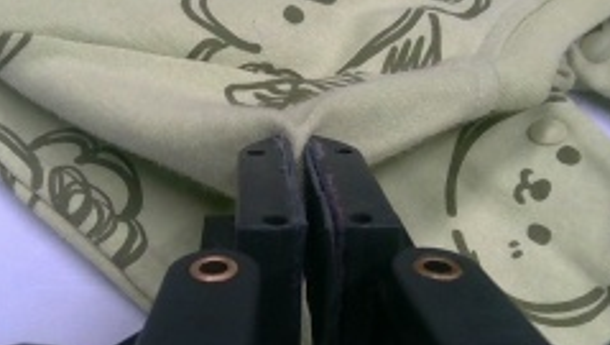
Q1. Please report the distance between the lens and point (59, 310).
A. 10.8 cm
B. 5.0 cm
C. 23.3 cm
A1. A.

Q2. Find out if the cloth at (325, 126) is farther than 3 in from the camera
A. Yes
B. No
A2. A.

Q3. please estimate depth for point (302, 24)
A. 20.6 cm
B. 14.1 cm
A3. B.

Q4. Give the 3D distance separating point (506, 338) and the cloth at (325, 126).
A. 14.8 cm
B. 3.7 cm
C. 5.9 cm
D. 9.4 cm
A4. C.

